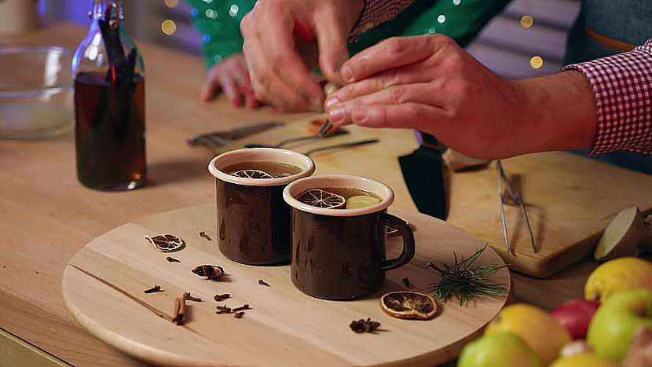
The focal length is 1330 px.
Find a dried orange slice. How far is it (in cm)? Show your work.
Location: (408, 305)
Endpoints: (380, 302), (436, 307)
Size in the image = sqrt((436 - 380)^2 + (307 - 302)^2) = 56 px
True size ≈ 4.4 cm
Depth = focal length * true size / size in the image = 1330 * 4.4 / 56 = 104.5 cm
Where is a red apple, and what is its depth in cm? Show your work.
Location: (576, 316)
Endpoints: (562, 324), (598, 302)
Size in the image = sqrt((598 - 562)^2 + (324 - 302)^2) = 42 px
True size ≈ 2.7 cm
Depth = focal length * true size / size in the image = 1330 * 2.7 / 42 = 85.5 cm
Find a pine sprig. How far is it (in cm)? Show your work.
Location: (466, 279)
Endpoints: (429, 284), (506, 266)
Size in the image = sqrt((506 - 429)^2 + (284 - 266)^2) = 79 px
True size ≈ 6.4 cm
Depth = focal length * true size / size in the image = 1330 * 6.4 / 79 = 107.7 cm
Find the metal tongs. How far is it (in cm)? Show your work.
Location: (515, 201)
Endpoints: (497, 160), (535, 253)
Size in the image = sqrt((535 - 497)^2 + (253 - 160)^2) = 100 px
True size ≈ 9.6 cm
Depth = focal length * true size / size in the image = 1330 * 9.6 / 100 = 127.7 cm
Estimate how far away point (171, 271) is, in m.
1.091
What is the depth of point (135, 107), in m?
1.292
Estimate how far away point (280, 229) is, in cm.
109.1
